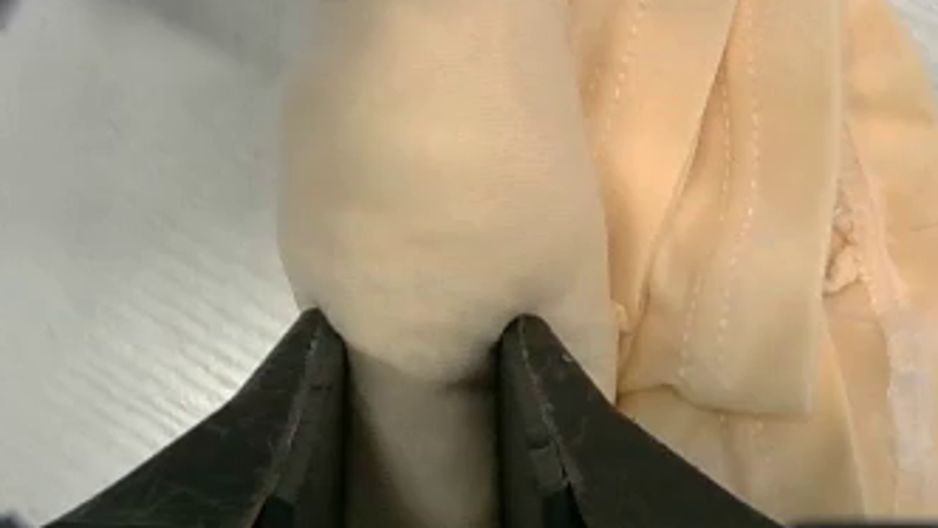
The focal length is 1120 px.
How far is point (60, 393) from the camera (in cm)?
18.2
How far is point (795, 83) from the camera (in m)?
0.15
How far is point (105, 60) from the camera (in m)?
0.19
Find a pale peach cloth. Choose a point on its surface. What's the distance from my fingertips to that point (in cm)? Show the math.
Where the fingertips would meet: at (407, 323), depth ≈ 14.9 cm
Pale peach cloth: at (614, 94), depth ≈ 15.7 cm
Ahead = object depth − fingertip depth = 15.7 − 14.9 = 0.8 cm
Right of the fingertips ≈ 2.9 cm
Down from the fingertips ≈ -3.1 cm
Straight-line distance = √(ahead² + right² + down²) = √(0.8² + 2.9² + (-3.1)²) = 4.3 cm
